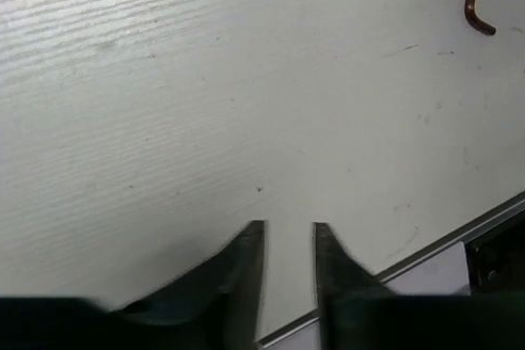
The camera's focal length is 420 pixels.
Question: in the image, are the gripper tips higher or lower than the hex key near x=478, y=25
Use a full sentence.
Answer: The gripper tips are lower in the image.

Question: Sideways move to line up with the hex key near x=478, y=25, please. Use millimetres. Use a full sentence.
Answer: The TCP must translate sideways to align with the hex key near x=478, y=25, by 140 millimetres right.

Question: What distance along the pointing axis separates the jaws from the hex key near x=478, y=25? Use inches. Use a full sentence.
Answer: The axial distance from the jaws to the hex key near x=478, y=25 is 8.7 inches.

